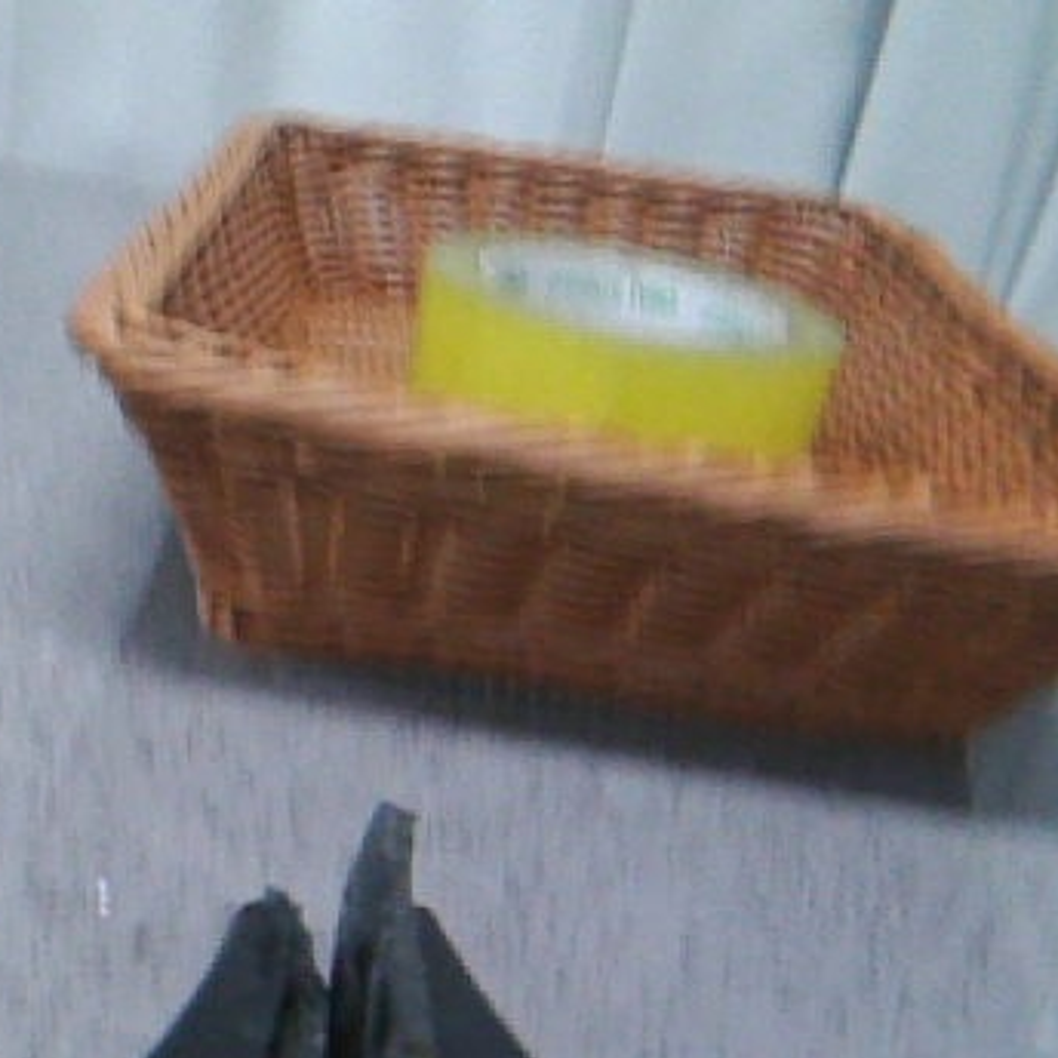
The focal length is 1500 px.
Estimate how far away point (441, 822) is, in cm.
28.3
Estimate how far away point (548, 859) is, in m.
0.277
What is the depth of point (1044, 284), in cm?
74.2
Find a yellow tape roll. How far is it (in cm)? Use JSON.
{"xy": [650, 346], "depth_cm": 35.0}
